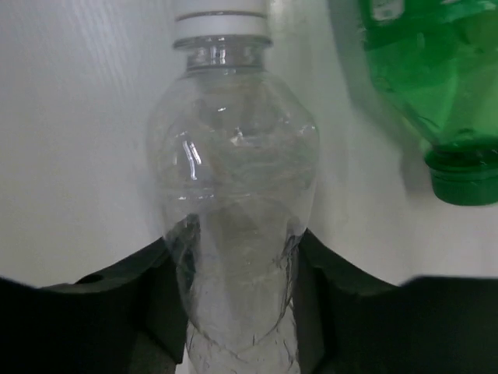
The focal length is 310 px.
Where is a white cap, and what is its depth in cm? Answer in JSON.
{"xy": [199, 17], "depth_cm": 12.3}
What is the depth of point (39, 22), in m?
0.13
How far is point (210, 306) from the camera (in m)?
0.13
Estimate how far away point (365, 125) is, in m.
0.14
